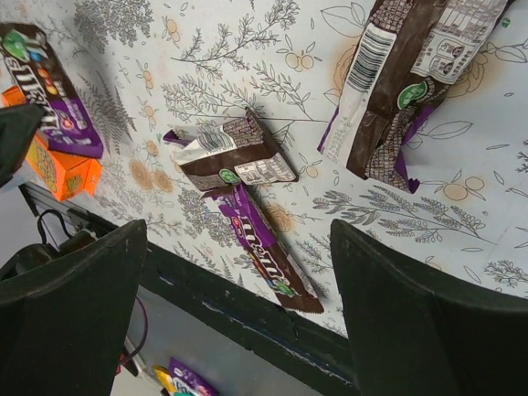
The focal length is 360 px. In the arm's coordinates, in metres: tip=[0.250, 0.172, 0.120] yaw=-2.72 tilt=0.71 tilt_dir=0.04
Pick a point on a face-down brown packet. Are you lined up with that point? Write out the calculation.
Face-down brown packet: at (439, 6)
Going straight down, the gripper lands at: (332, 145)
Offset right in the image ≈ 0.035 m
Offset up in the image ≈ 0.076 m
Image right, in the arm's axes = (cos(yaw), sin(yaw)) = (cos(-2.72), sin(-2.72)) = (-0.912, -0.409)
Image up, in the arm's axes = (-sin(yaw), cos(yaw)) = (0.409, -0.912)
Move = offset right × image right + offset up × image up = 0.035 × (-0.912, -0.409) + 0.076 × (0.409, -0.912) = (-0.001, -0.084) m
Goal = tip + move = (0.250, 0.172) + (-0.001, -0.084) = (0.249, 0.088) m
Length of the move = √((-0.001)² + (-0.084)²) = 0.084 m
Lined up (within 0.02 m)? 0.084 ≥ 0.02, so no
